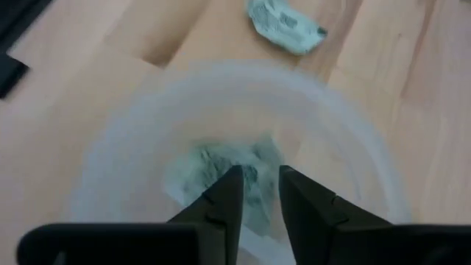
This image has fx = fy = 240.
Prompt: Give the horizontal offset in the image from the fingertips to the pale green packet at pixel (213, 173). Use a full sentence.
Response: Relative to the jaws, the side-to-side position of the pale green packet at pixel (213, 173) is 2.4 centimeters left.

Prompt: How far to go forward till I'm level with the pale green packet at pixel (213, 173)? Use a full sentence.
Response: Only counting the approach direction, the pale green packet at pixel (213, 173) is forward of the fingertip plane by 1.9 centimeters.

